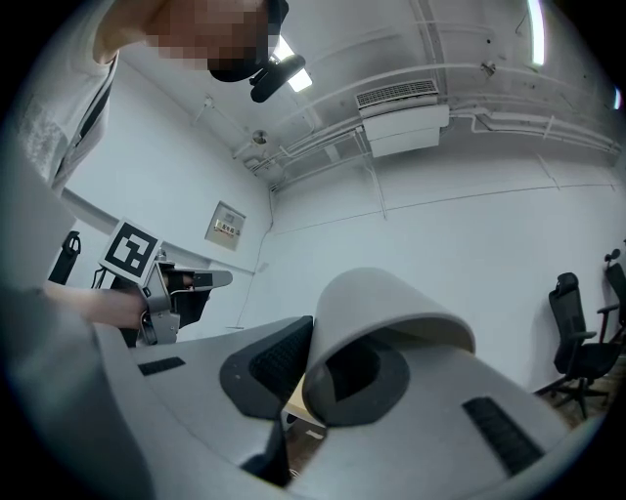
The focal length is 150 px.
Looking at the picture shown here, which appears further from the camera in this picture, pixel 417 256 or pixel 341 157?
pixel 341 157

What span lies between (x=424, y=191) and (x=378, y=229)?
2.309 ft

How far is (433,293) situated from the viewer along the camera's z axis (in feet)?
3.471

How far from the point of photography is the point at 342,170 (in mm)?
2103

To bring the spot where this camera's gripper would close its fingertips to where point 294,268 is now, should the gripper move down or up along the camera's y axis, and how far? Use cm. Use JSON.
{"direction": "down", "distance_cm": 22.7}

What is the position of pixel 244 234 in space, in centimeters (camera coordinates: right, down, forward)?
(-104.3, -17.3, 201.3)

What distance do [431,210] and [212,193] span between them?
2.586 m

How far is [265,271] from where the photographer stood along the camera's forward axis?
6.957ft

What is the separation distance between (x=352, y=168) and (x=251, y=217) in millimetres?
1699

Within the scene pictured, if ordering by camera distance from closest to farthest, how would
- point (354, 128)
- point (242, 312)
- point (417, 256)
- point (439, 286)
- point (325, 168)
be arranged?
point (439, 286)
point (417, 256)
point (354, 128)
point (242, 312)
point (325, 168)

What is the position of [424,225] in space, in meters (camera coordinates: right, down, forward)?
(1.087, -0.219, 1.290)

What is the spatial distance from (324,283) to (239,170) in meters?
2.101

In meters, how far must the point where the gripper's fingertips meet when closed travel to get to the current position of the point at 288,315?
1.820

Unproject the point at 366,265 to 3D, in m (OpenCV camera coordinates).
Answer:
(0.515, 0.189, 1.464)

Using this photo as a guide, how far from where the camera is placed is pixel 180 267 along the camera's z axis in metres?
1.290

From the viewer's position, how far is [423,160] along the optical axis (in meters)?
1.495

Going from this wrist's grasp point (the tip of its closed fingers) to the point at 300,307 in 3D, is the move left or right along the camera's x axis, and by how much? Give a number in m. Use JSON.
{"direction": "left", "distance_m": 0.173}

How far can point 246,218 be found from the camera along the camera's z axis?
2081 mm

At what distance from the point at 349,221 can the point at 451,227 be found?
1.101 meters

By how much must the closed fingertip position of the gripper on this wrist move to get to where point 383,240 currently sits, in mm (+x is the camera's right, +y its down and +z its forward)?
(712, -116, 1351)

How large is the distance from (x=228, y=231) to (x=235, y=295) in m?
0.857

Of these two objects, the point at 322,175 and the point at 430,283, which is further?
the point at 322,175

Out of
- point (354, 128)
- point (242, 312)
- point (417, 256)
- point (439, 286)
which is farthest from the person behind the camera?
point (242, 312)

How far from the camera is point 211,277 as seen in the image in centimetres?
19.0

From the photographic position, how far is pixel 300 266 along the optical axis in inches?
73.67

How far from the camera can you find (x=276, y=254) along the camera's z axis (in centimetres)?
217.1

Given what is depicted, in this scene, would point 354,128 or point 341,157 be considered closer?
point 354,128
